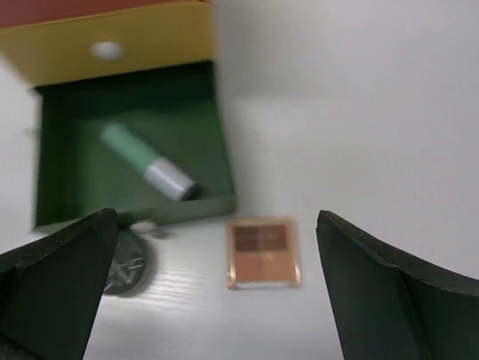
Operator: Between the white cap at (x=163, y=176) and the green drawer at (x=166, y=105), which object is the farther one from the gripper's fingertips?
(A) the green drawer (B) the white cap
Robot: (A) the green drawer
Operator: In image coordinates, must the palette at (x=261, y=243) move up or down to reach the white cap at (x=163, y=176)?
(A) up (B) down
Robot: (A) up
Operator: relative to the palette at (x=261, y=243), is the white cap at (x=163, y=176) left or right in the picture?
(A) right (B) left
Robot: (B) left
